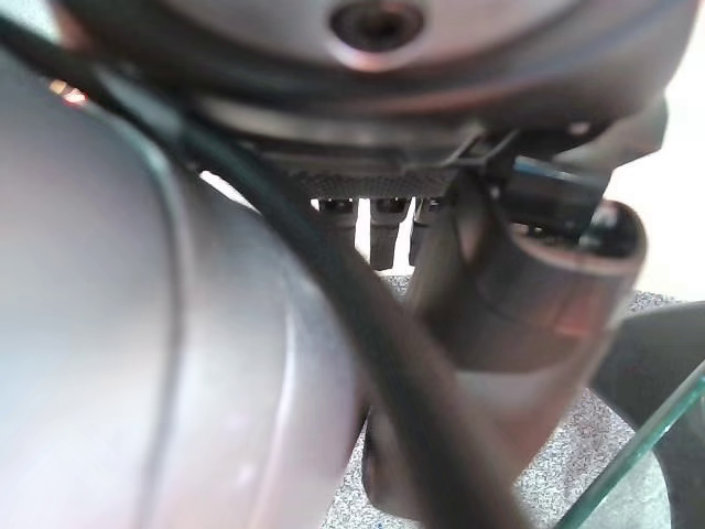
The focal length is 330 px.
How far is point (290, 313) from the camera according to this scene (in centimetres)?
6.3

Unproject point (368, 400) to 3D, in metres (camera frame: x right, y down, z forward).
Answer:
(0.000, 0.027, 0.077)

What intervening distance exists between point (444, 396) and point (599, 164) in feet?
0.17

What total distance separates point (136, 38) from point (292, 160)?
2.8 cm

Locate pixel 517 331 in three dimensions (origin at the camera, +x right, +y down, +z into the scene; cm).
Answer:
(2.9, 1.0, 6.6)

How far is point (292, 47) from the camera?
0.144 feet

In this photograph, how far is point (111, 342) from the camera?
1.77 inches

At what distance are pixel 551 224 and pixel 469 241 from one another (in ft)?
0.05

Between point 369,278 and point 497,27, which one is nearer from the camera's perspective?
point 497,27

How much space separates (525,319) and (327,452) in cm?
4.9

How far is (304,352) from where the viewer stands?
0.211 ft

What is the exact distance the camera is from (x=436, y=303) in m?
0.07

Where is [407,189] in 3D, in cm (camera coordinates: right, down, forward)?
(0.9, -2.2, 7.8)

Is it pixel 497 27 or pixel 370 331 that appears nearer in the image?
pixel 497 27

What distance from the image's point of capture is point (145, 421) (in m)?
0.05

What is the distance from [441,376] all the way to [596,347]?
0.109 feet

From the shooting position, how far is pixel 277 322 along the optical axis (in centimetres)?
6.1

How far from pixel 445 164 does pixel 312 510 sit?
7.8 cm

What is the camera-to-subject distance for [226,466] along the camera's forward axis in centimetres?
5.5

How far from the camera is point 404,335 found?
63mm
